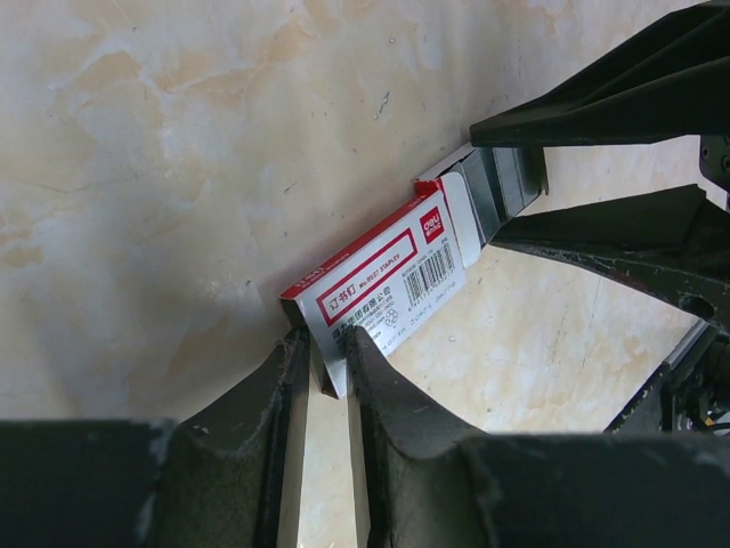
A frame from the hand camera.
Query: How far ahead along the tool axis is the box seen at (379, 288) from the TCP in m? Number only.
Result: 0.016
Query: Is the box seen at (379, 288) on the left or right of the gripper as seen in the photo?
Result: right
